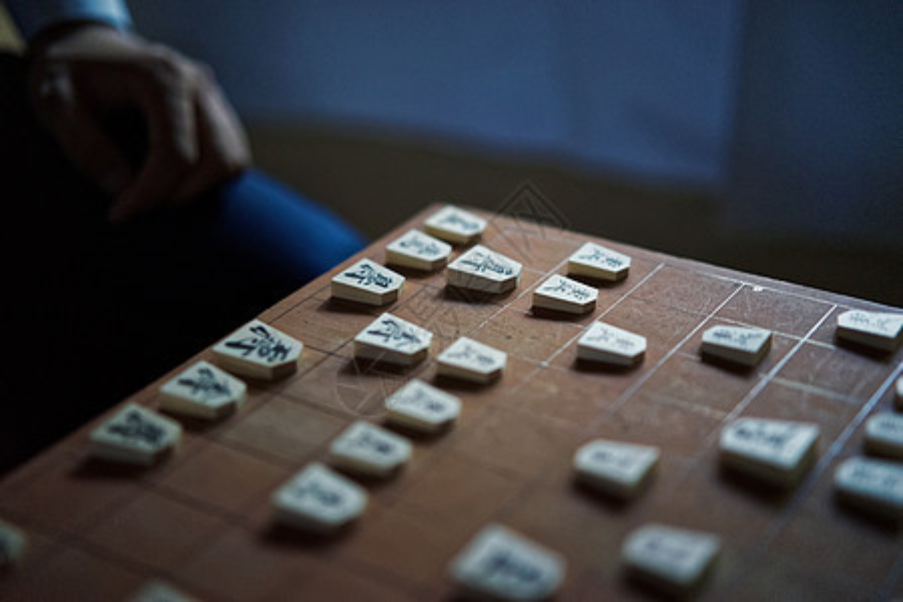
Please estimate the real-world length of the white shogi piece at (769,448), taking its longest visible dimension.
2.8 centimeters
